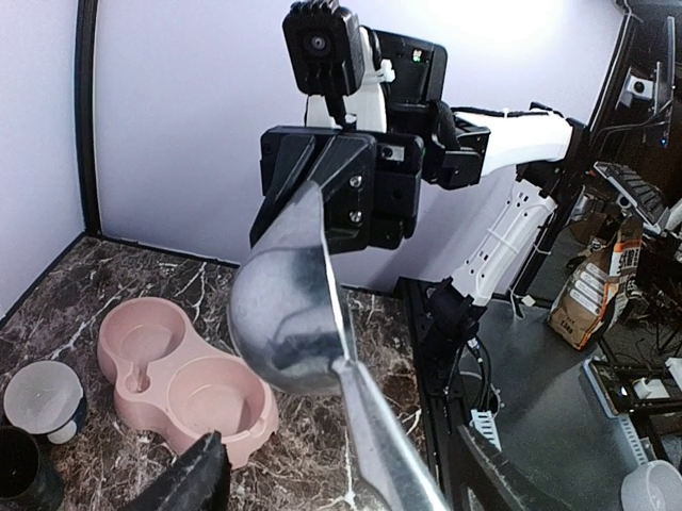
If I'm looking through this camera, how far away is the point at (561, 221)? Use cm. roughly 67.3cm
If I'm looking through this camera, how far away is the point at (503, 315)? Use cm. roughly 75.6cm
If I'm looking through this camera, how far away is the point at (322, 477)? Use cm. roughly 40.1cm
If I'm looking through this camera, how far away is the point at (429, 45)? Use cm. roughly 23.6cm
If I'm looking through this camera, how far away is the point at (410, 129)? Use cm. roughly 28.9cm
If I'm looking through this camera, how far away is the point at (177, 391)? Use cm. roughly 42.0cm
